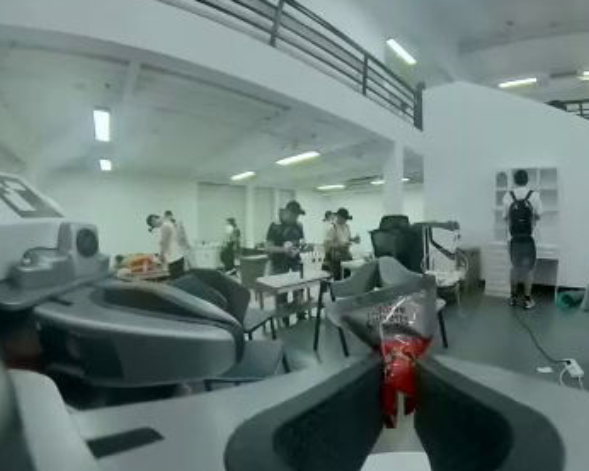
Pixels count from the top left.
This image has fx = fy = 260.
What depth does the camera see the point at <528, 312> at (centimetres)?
roughly 211.8 centimetres
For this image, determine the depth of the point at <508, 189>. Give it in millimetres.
roughly 2925 millimetres
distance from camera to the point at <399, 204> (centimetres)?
roughly 385.4 centimetres
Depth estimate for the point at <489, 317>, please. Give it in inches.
roughly 88.9 inches
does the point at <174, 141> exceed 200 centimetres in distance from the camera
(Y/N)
Y
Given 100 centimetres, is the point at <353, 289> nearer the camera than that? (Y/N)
N
